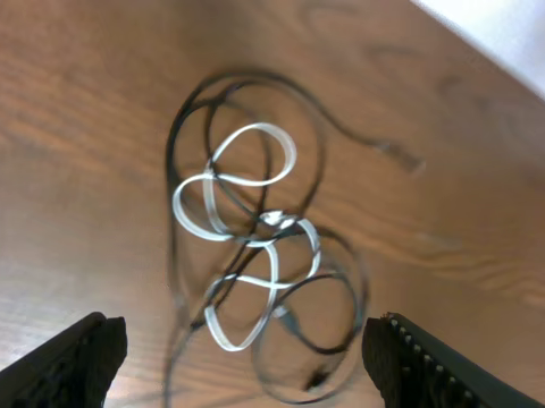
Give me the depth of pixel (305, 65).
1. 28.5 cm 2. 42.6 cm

2

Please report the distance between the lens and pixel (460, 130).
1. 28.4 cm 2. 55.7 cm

2

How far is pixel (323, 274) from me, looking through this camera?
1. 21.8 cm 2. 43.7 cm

2

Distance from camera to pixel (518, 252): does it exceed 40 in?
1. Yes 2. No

2

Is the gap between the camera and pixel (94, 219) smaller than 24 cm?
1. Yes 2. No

2

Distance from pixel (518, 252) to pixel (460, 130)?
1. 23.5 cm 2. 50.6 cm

1

